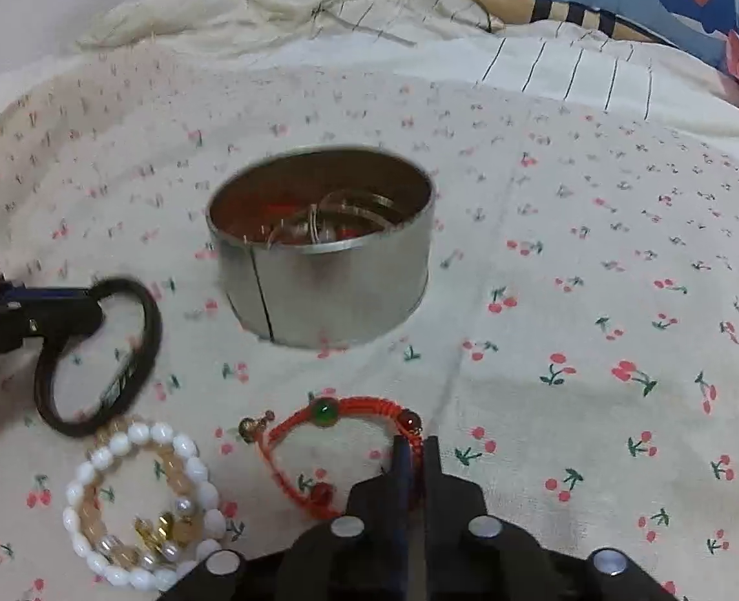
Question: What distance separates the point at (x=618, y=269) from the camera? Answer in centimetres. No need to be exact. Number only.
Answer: 17

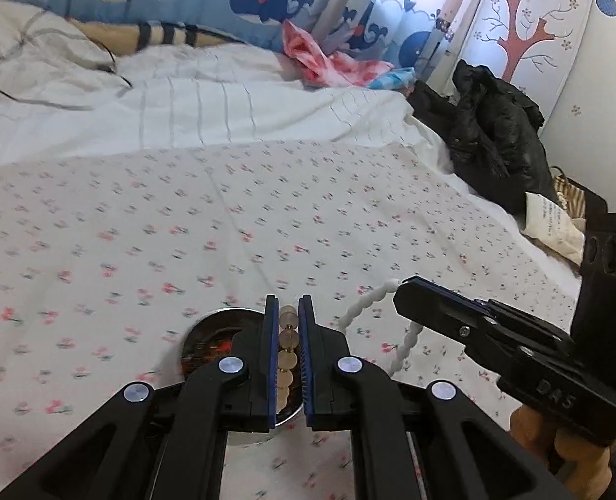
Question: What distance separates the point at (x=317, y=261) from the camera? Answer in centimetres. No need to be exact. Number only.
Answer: 35

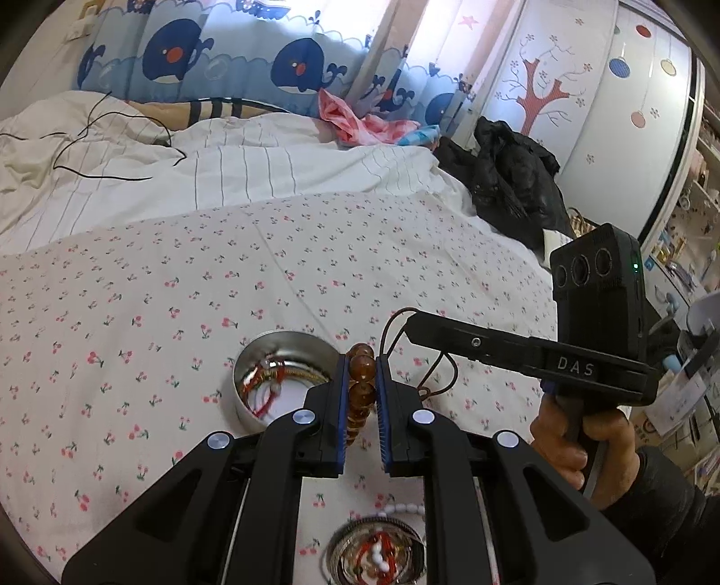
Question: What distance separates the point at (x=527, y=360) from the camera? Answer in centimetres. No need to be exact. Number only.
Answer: 11

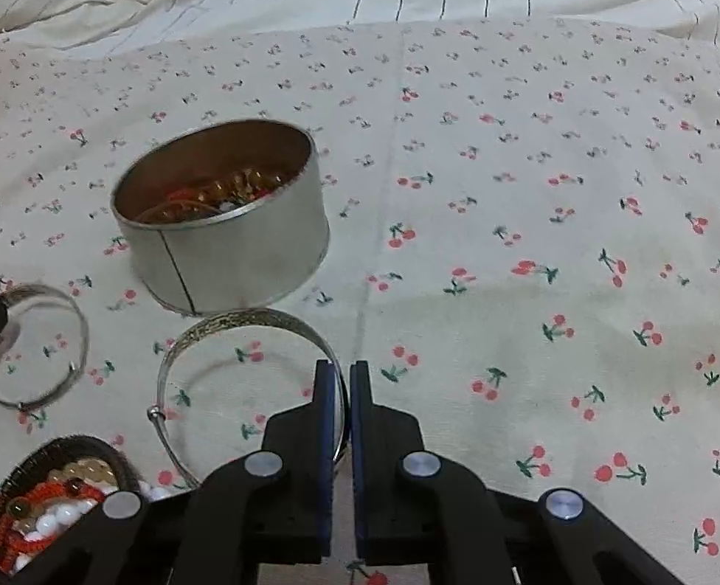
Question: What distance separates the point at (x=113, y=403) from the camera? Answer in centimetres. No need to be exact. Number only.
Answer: 16

